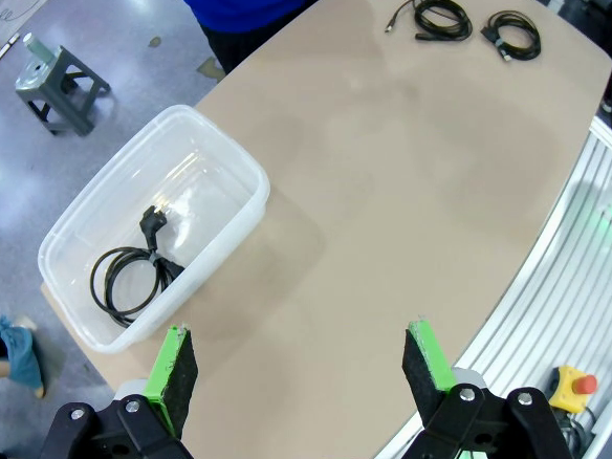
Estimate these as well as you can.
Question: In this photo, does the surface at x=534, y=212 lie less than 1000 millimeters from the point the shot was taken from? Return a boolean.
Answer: true

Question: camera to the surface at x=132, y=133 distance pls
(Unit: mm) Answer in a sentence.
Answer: The distance between the lens and the surface at x=132, y=133 is 1714 millimeters.

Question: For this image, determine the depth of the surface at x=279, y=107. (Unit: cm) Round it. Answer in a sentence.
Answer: Relative to the camera, the surface at x=279, y=107 sits at a depth of 63 centimeters.

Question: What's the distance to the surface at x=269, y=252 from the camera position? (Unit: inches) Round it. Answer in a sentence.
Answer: The surface at x=269, y=252 sits 22 inches from the camera.

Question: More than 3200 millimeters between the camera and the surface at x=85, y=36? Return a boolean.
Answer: false

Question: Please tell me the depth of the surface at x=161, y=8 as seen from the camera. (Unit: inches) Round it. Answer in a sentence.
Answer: The surface at x=161, y=8 is at a depth of 77 inches.

